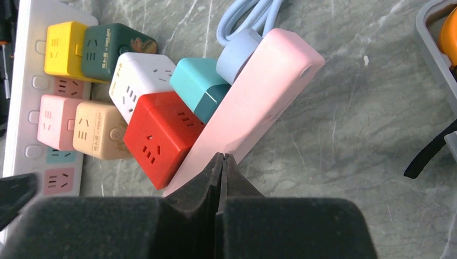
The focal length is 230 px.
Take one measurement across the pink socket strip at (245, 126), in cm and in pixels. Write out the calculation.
Actual span ~ 3.4 cm
Edge pixels: (219, 106), (260, 138)
Span in the image = sqrt((260 - 219)**2 + (138 - 106)**2) = 52 px
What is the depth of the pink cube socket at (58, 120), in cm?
25.7
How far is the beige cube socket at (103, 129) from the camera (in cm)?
23.4
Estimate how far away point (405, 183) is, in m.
0.172
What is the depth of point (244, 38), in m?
0.139
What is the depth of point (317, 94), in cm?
20.1
